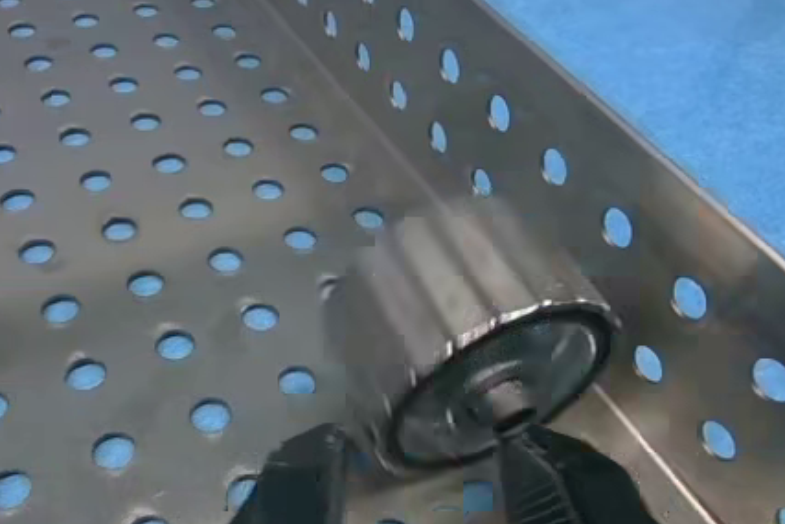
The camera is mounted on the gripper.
The metal roller measures 35mm across.
